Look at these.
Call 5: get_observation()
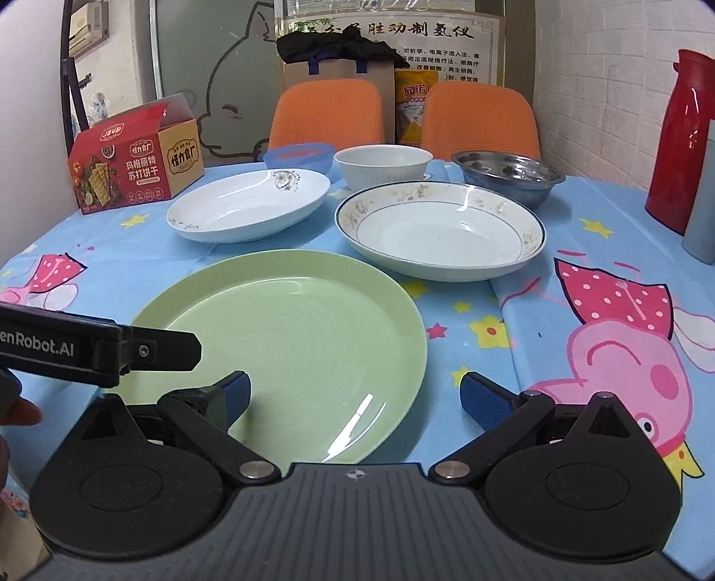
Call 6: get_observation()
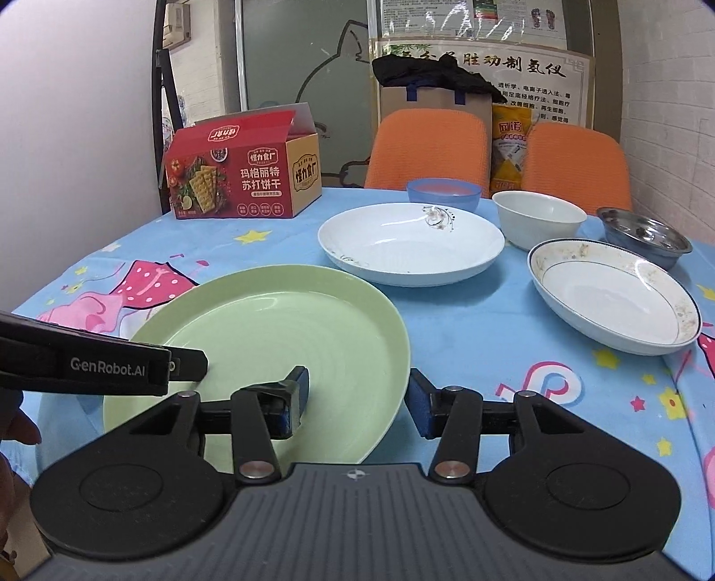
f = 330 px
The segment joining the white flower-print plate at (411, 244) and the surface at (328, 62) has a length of 1373 mm.
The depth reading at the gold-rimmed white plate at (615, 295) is 246 mm.
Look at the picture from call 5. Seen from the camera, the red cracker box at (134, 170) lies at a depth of 404 mm.
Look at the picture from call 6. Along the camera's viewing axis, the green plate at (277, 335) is 188 mm out.
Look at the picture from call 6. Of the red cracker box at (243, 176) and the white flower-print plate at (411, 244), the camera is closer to the white flower-print plate.
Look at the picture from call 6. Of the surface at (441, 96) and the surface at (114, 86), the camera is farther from the surface at (441, 96).
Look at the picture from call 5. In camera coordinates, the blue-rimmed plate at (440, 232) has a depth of 294 mm.
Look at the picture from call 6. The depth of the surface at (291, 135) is 428 mm.
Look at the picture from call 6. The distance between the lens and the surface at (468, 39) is 1009 mm.
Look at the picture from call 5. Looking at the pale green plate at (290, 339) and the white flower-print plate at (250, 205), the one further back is the white flower-print plate.
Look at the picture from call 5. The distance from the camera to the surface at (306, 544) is 37 mm.
